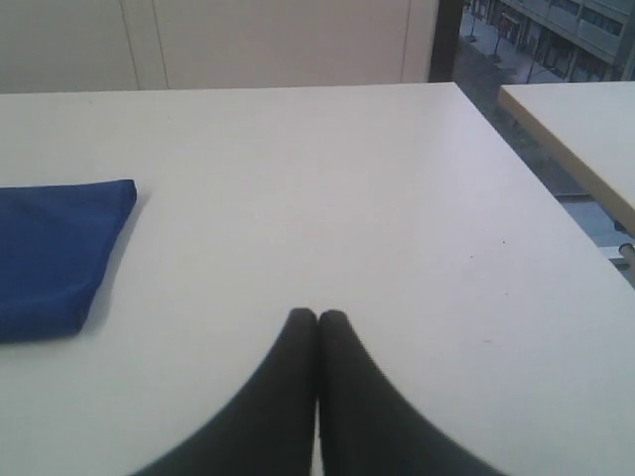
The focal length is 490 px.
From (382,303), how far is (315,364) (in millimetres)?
273

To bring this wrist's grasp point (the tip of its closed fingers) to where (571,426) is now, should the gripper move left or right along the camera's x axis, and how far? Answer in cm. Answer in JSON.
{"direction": "right", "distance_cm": 14.4}

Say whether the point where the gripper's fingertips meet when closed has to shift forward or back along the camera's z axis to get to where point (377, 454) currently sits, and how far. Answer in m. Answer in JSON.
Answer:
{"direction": "back", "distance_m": 0.057}

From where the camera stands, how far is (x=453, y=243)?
16.52 inches

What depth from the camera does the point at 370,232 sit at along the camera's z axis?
43.3cm

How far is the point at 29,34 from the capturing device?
3.306ft

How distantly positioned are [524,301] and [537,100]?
0.449 m

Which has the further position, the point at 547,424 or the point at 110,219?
the point at 110,219

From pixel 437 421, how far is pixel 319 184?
0.897ft

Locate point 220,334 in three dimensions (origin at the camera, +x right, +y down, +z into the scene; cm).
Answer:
(-6.5, 8.0, 33.5)

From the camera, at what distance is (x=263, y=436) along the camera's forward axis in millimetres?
67

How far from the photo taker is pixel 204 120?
63.3cm

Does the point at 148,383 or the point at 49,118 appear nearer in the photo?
the point at 148,383

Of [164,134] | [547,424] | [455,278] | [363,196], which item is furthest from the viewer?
[164,134]

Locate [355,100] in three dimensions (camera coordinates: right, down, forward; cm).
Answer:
(5.6, -16.4, 68.9)

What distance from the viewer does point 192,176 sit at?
516 millimetres

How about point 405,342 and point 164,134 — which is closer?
point 405,342

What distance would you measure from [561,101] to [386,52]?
0.502m

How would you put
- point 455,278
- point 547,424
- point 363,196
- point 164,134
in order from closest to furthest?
point 547,424 → point 455,278 → point 363,196 → point 164,134

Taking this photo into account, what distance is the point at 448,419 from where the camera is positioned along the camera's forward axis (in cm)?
28.2

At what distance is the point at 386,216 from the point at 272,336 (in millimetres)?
173

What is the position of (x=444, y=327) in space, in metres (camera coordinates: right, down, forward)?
(0.089, 0.077, 0.340)

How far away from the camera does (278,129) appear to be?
61.2 centimetres

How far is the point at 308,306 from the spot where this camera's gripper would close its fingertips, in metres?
0.240

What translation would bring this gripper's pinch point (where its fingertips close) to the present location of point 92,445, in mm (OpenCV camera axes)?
(-121, 93, 149)

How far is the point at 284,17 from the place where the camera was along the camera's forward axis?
1048 mm

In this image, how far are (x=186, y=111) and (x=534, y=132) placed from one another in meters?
0.468
